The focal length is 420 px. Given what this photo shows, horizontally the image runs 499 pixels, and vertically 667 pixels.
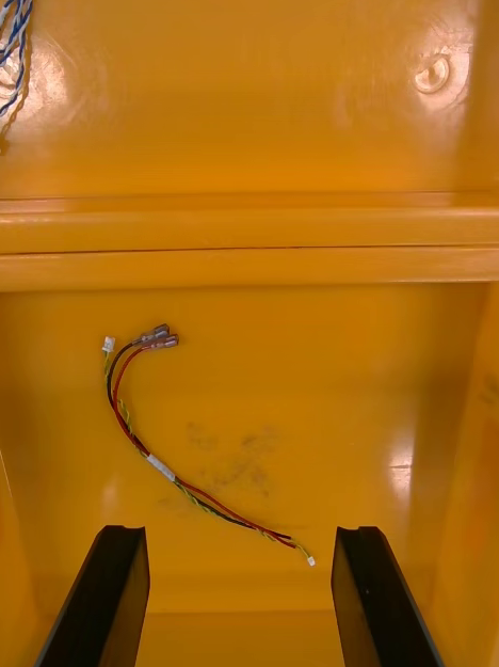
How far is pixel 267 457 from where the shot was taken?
10.80 inches

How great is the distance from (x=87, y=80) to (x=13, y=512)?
10.71 inches

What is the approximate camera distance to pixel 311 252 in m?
0.169

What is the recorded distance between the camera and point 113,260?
167mm

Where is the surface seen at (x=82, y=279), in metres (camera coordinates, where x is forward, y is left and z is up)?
(0.168, 0.067, 0.022)

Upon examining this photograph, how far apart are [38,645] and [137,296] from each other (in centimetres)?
27.2

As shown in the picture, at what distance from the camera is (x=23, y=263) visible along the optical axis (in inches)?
6.51

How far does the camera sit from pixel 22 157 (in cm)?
21.0

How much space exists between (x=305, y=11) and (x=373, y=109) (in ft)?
0.179

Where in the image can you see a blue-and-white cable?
(10,47)

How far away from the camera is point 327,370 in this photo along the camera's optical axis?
0.839 ft

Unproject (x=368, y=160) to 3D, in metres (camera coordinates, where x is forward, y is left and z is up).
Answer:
(0.218, -0.061, 0.089)

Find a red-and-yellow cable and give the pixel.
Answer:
(160,467)

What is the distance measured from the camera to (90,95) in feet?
0.664

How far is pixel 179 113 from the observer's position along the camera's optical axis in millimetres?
207

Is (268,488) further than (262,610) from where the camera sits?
No

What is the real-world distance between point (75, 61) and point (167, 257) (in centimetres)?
11.5

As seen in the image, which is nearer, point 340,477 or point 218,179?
point 218,179
